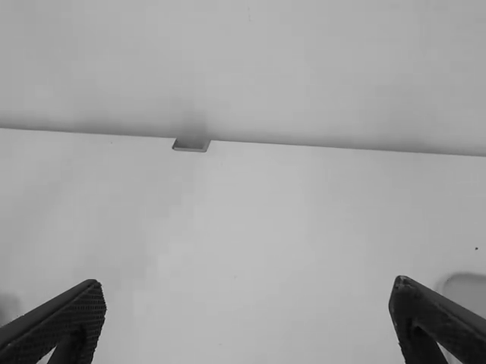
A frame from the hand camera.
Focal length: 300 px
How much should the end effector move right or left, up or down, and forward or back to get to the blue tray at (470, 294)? Right: 9.5 in, down: 6.7 in, forward: 6.5 in.
